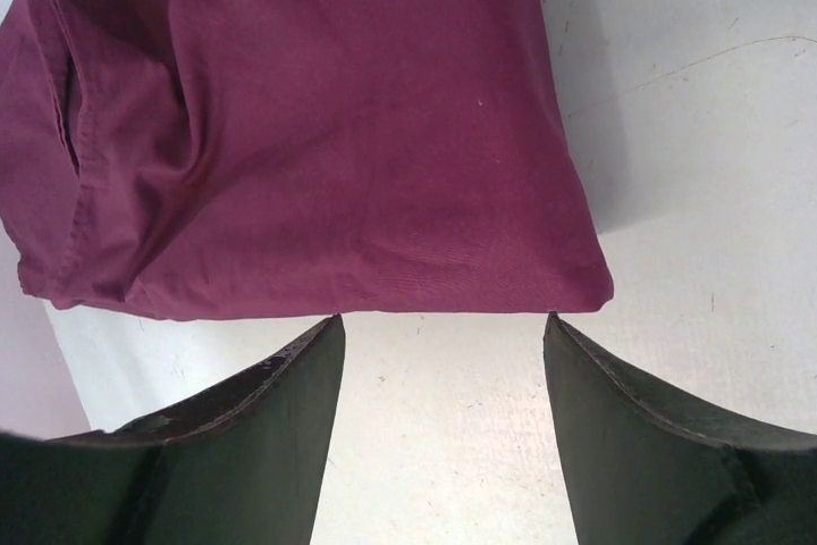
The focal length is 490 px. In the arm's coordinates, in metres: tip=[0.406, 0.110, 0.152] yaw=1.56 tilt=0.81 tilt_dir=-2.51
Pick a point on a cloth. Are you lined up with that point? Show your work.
Cloth: pixel (247, 158)
Spot straight below the gripper: (528, 277)
Error right in the picture ~ -0.216 m
Error up in the picture ~ 0.042 m
Picture right, in the arm's axes = (cos(yaw), sin(yaw)) = (cos(1.56), sin(1.56)) = (0.011, 1.000)
Picture up, in the arm's axes = (-sin(yaw), cos(yaw)) = (-1.000, 0.011)
Move = error right * picture right + error up * picture up = -0.216 * (0.011, 1.000) + 0.042 * (-1.000, 0.011) = (-0.044, -0.216) m
Target = tip + move = (0.406, 0.110) + (-0.044, -0.216) = (0.362, -0.106) m
Distance to move = sqrt((-0.044)**2 + (-0.216)**2) = 0.220 m
Lined up (within 0.02 m)? 0.220 >= 0.02, so no
